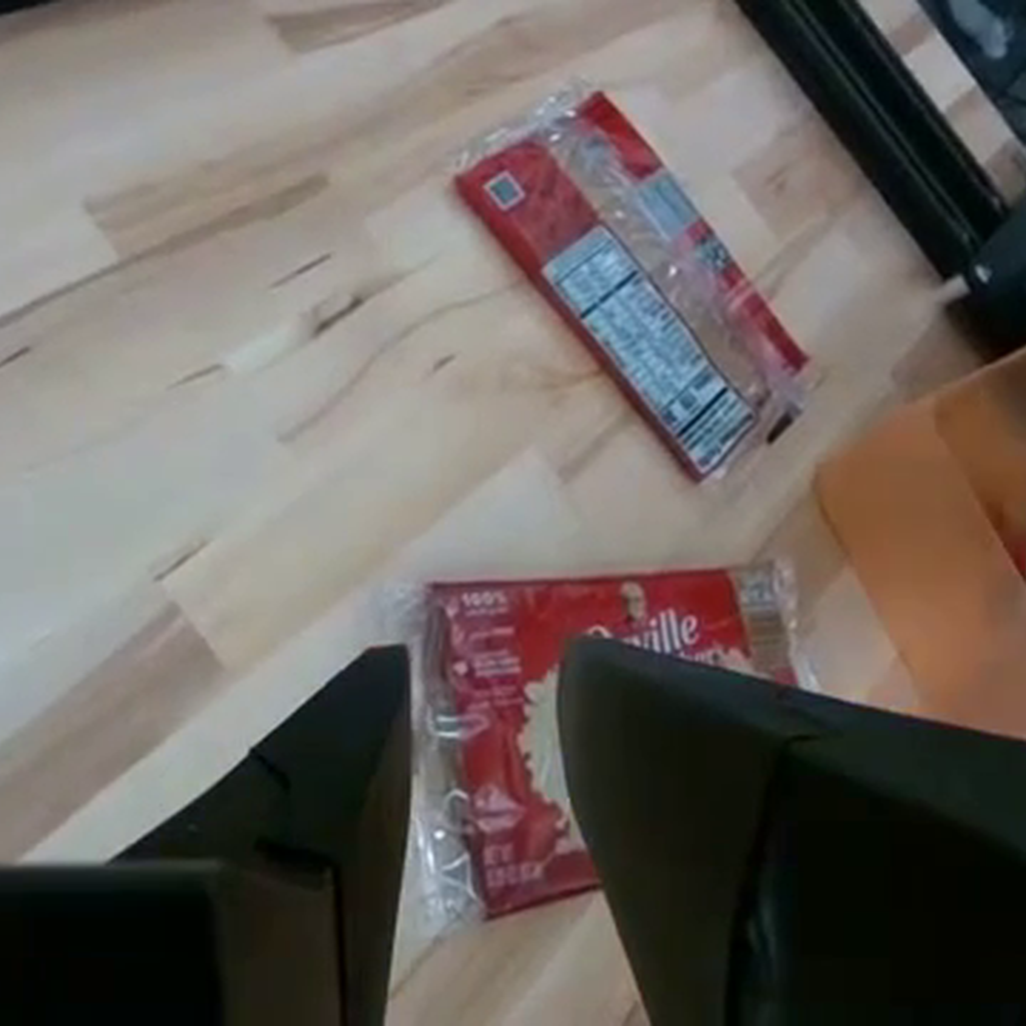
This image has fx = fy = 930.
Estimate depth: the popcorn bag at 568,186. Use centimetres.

38.8

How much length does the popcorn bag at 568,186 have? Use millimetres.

175

